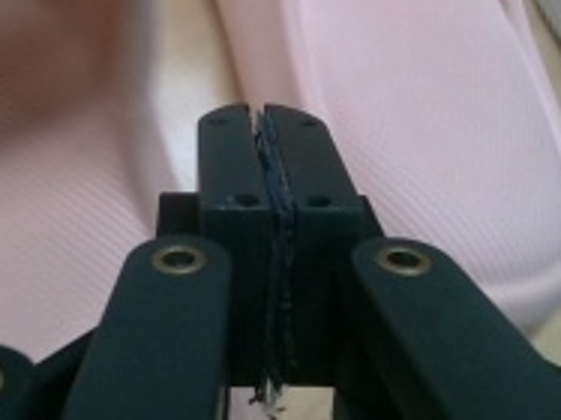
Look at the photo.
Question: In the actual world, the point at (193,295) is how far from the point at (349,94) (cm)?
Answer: I get 11.1 cm.

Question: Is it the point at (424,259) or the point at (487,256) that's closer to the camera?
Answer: I'd say the point at (424,259).

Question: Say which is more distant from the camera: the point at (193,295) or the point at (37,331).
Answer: The point at (37,331) is more distant.

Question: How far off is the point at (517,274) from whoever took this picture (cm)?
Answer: The camera is 16.5 cm from the point at (517,274).

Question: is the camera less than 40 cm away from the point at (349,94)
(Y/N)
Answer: Y

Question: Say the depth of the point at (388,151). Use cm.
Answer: 16.6 cm.

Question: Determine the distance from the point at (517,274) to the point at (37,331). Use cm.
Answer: 11.7 cm

